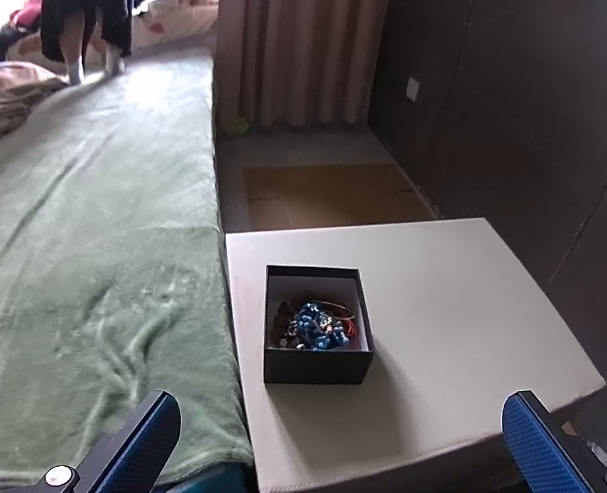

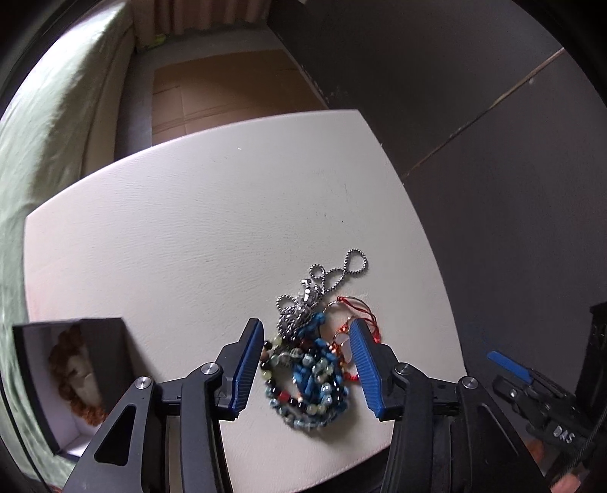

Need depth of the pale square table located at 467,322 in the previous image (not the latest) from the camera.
around 17.8 in
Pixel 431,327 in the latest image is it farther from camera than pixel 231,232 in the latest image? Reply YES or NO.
YES
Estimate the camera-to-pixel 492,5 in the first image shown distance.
around 36.8 in
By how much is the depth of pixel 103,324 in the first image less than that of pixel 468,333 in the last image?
5.5 in
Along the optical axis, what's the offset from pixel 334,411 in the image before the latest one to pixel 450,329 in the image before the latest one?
around 3.5 in
